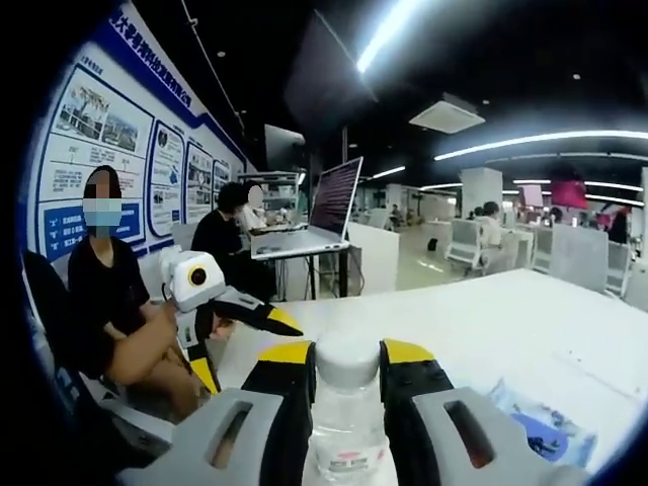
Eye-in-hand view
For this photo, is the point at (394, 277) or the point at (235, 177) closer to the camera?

The point at (394, 277)

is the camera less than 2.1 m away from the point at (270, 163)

Yes

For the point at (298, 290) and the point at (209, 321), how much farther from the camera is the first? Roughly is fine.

Around 1.5 m

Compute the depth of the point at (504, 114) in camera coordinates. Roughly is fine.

Around 2.3 m

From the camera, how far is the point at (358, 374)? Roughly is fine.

Around 0.1 m

